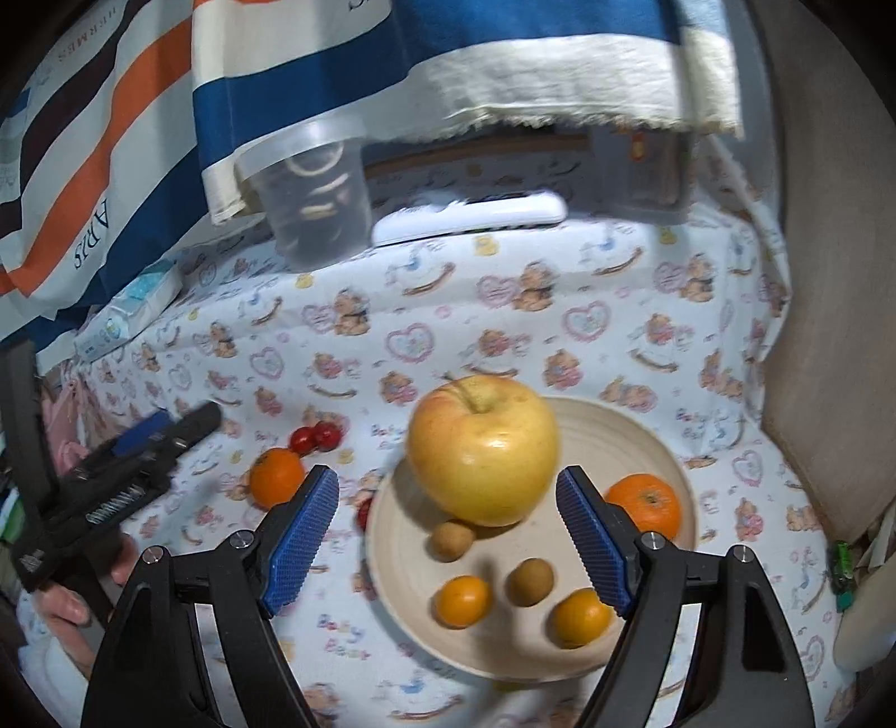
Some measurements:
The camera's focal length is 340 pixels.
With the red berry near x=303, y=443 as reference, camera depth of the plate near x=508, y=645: closer.
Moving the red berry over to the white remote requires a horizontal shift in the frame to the right.
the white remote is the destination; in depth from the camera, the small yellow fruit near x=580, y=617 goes farther
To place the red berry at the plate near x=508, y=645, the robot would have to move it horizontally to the right in the image.
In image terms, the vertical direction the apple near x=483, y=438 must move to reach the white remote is up.
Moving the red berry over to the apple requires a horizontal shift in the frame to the right.
